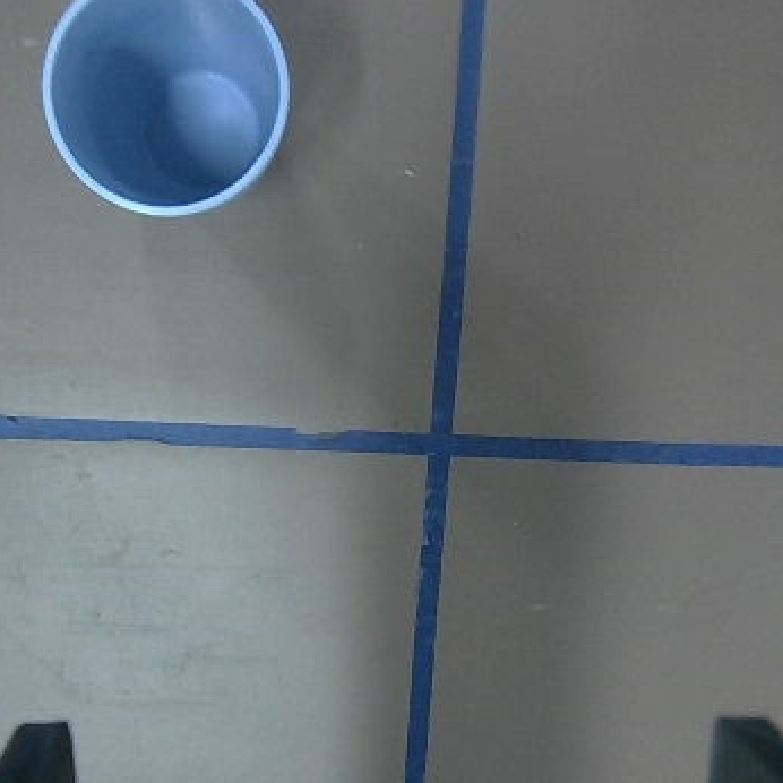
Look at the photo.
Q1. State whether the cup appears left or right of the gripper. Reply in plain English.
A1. For alignment with the cup, the direction of travel is left.

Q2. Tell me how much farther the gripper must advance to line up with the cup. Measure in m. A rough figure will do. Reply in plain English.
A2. The forward distance from the fingertips along the tool axis to the cup is 0.31 m.

